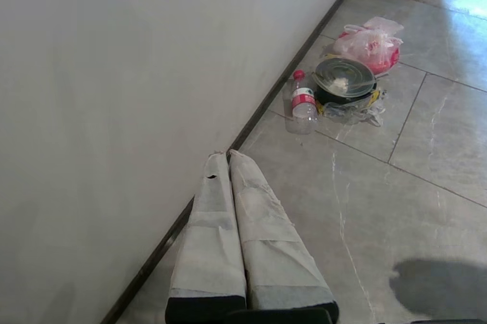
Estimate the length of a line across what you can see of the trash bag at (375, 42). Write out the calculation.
Physical span ≈ 18.4 cm
Edges: (346, 26), (398, 55)
Apparent span = √((398 − 346)² + (55 − 26)²) = 60 px
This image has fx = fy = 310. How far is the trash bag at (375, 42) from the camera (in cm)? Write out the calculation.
Depth = focal length × physical span ÷ apparent span = 310 × 18.4 ÷ 60 = 95.1 cm
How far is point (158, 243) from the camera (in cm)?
71.2
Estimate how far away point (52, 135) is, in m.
0.29
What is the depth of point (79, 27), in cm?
26.4
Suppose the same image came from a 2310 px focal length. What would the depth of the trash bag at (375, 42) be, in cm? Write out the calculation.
Depth = focal length × physical span ÷ apparent span = 2310 × 18.4 ÷ 60 = 708.4 cm
